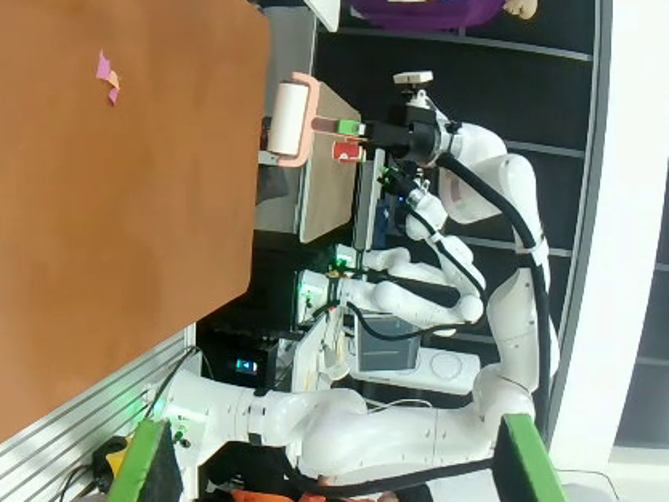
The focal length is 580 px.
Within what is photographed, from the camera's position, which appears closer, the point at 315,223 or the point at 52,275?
the point at 52,275

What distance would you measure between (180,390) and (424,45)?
2699 millimetres

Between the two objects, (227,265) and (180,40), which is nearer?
(180,40)

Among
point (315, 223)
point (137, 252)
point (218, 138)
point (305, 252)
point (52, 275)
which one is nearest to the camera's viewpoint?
point (52, 275)

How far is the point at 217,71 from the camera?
0.96m

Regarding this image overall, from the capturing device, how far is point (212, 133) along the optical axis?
3.254ft

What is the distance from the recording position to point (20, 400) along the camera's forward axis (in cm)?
51.7

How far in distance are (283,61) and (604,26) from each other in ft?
6.04

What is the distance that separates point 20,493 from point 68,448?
0.391 feet

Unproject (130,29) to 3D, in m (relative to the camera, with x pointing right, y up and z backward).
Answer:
(-0.248, 0.273, -0.649)

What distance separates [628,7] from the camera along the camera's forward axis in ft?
9.24

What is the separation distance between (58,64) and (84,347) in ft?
1.07

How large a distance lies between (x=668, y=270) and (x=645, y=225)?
35.9cm

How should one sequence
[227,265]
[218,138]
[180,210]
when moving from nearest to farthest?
1. [180,210]
2. [218,138]
3. [227,265]

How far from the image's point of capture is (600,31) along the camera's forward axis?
2.97 meters

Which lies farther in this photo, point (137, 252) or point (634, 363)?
point (634, 363)

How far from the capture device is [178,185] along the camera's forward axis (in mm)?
876

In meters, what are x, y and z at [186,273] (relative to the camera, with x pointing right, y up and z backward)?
(-0.247, -0.037, -0.952)

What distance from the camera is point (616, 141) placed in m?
2.95

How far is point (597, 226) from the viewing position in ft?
9.96

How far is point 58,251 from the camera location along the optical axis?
0.57 m

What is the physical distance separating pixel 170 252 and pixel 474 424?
0.57 metres

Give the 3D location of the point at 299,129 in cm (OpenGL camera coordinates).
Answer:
(-5.0, 17.5, -82.0)
